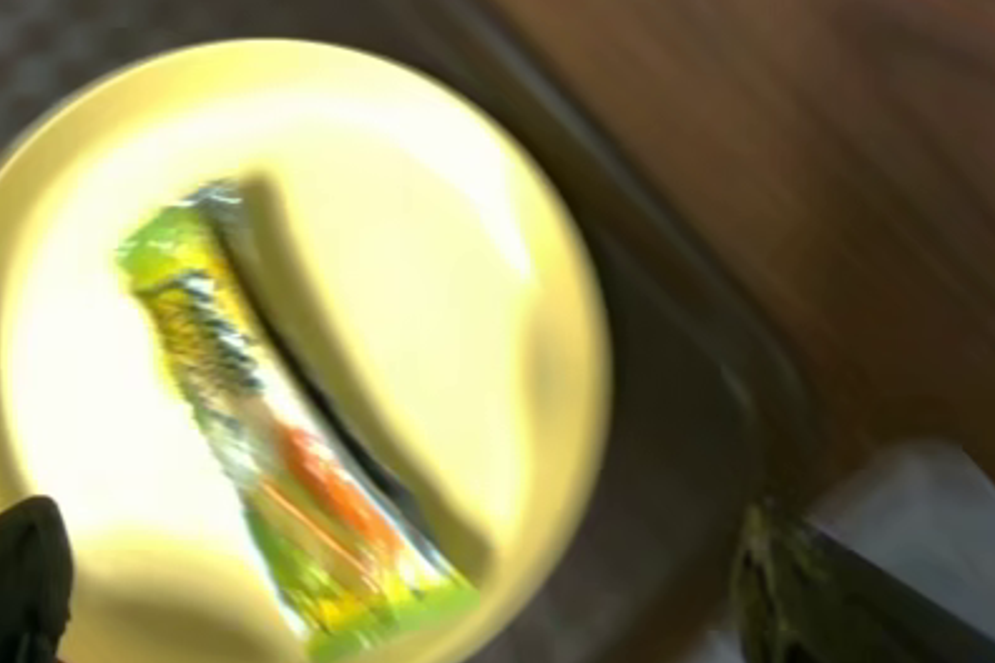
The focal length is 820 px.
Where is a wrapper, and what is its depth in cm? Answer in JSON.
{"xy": [368, 583], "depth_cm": 22.4}
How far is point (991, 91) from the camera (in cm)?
27.0
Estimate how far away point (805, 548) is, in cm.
8.6
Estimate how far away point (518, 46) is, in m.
0.253
